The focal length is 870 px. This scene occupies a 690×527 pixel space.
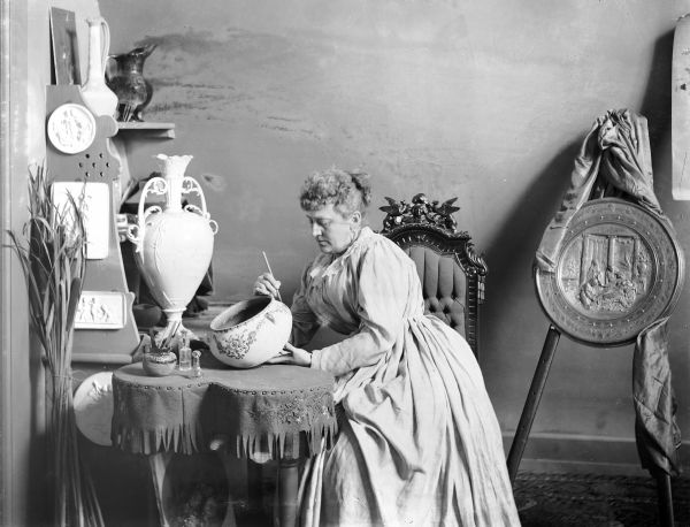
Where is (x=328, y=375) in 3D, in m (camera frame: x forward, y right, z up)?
(2.80, -0.05, -0.36)

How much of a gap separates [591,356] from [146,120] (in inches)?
92.7

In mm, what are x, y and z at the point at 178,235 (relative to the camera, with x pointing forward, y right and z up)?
(3184, -611, 104)

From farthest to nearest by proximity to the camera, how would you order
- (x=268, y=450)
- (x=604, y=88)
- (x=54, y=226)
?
(x=604, y=88) > (x=54, y=226) > (x=268, y=450)

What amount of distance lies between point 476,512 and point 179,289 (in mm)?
1341

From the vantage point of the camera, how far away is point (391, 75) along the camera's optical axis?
13.1ft

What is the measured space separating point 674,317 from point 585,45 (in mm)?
1297

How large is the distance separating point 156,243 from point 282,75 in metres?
1.23

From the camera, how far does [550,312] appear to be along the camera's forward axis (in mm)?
3604

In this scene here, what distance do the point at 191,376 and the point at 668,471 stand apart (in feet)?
6.37

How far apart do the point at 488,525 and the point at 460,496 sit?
0.45 ft

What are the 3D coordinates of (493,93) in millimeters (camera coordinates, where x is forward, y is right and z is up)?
(3980, 685, 780)

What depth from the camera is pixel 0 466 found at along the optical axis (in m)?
3.08

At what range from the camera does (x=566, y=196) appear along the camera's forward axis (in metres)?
3.71

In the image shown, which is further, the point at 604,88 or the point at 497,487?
the point at 604,88

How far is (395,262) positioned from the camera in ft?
10.0

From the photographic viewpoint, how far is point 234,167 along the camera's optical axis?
4055 millimetres

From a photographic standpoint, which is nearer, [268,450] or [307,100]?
[268,450]

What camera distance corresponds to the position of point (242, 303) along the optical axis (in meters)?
2.96

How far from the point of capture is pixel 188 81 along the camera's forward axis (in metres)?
4.04

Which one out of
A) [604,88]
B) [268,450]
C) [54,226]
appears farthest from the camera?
[604,88]

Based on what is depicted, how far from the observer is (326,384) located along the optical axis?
2.67 metres
